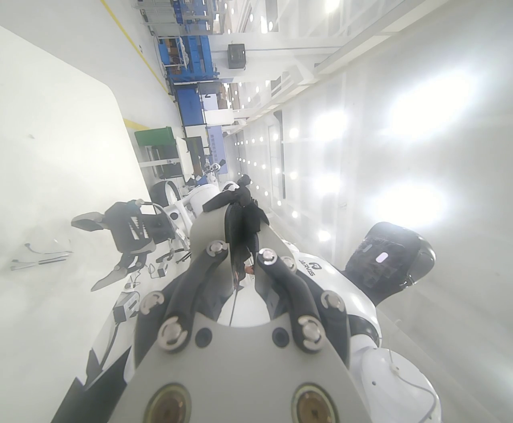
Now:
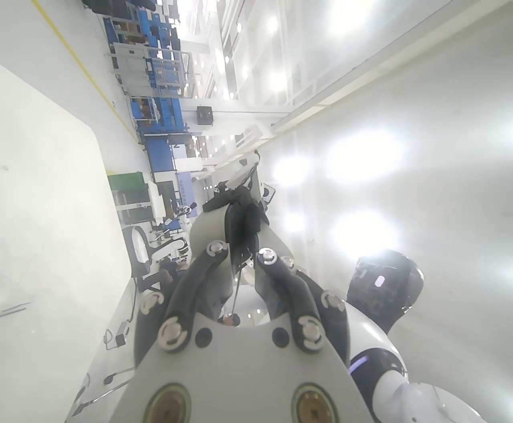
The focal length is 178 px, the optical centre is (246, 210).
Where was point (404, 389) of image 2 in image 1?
[368, 350]
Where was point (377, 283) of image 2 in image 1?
[378, 259]
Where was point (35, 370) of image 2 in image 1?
[78, 288]
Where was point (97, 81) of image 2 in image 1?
[123, 21]
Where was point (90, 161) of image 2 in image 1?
[109, 121]
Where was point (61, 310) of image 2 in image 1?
[94, 250]
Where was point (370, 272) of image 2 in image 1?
[375, 247]
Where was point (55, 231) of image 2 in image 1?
[81, 189]
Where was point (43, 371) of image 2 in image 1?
[84, 289]
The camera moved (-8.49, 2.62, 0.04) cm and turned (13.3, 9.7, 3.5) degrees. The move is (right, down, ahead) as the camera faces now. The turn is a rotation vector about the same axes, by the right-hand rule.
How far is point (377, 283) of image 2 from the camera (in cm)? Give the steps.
In image 1: (378, 259)
Lens distortion: small
Corrected for the turn = (378, 259) rotated by (-13.3, -9.7, -3.5) degrees = (349, 292)
Shift in x = 349 - 377 = -28 px
Pixels from centre = 349 - 246 = 103 px
Depth = (focal length * move right - pixels from centre * move ahead) / shift = (178 * (-8.49) - 103 * 0.04) / (-28) = (-1511.22 - 4.12) / (-28) = -1515.34 / (-28) = 54.1 cm
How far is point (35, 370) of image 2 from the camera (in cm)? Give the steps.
In image 1: (78, 288)
Lens distortion: small
Corrected for the turn = (78, 288) rotated by (-13.3, -9.7, -3.5) degrees = (-23, 388)
Shift in x = -23 - 35 = -58 px
Pixels from centre = -23 - 246 = -269 px
Depth = (focal length * move right - pixels from centre * move ahead) / shift = (178 * (-8.49) - (-269) * 0.04) / (-58) = (-1511.22 - (-10.76)) / (-58) = -1500.46 / (-58) = 25.9 cm
